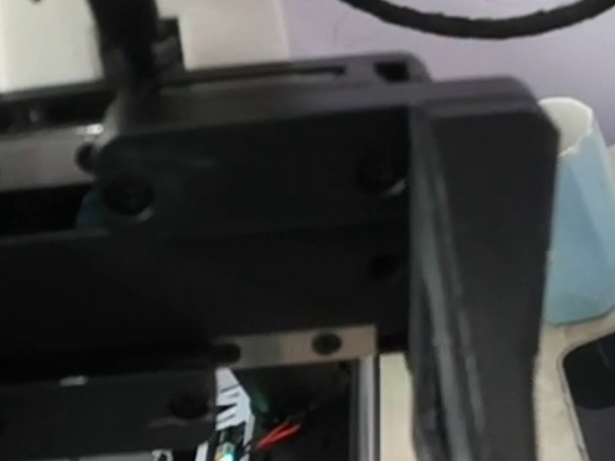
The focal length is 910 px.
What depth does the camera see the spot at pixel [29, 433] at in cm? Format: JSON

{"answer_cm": 16.2}

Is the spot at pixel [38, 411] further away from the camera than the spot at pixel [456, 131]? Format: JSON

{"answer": true}

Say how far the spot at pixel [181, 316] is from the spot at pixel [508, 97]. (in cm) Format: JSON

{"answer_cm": 6.8}

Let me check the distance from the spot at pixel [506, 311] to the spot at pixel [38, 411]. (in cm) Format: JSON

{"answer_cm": 9.0}

